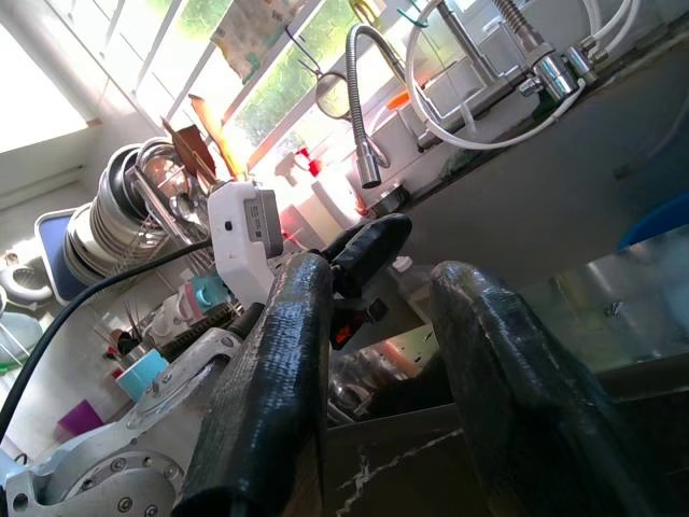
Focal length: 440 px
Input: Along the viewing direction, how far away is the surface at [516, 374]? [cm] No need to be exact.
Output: About 6cm.
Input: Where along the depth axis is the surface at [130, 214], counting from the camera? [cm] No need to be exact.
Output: About 87cm.
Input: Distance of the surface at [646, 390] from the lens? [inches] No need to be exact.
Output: About 6in.
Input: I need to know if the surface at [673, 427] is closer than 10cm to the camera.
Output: No.
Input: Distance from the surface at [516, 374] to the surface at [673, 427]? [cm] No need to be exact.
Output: About 13cm.
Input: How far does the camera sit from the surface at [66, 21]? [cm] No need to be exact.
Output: About 100cm.
